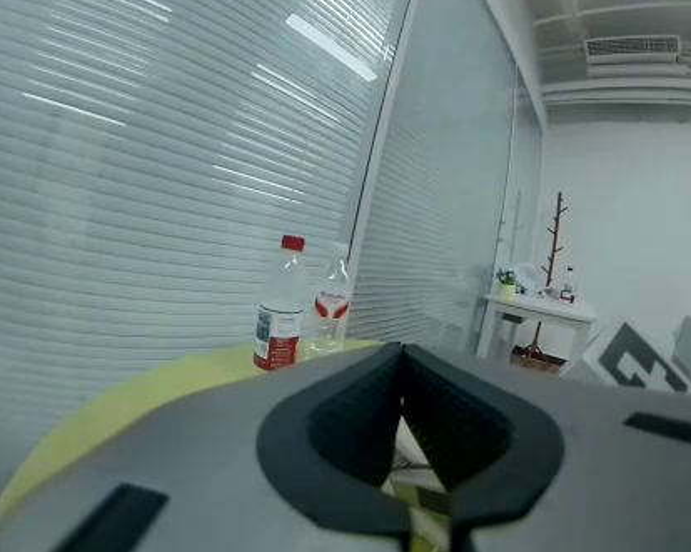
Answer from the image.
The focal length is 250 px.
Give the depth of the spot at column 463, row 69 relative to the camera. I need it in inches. about 29.9 in
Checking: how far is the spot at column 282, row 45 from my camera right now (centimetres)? about 39.6 cm
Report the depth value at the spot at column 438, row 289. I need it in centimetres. about 98.0 cm
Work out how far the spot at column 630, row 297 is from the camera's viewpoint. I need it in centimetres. about 154.5 cm
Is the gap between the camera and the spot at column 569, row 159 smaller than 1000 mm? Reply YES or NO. NO
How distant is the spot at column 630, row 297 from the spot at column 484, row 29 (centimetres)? about 273.0 cm
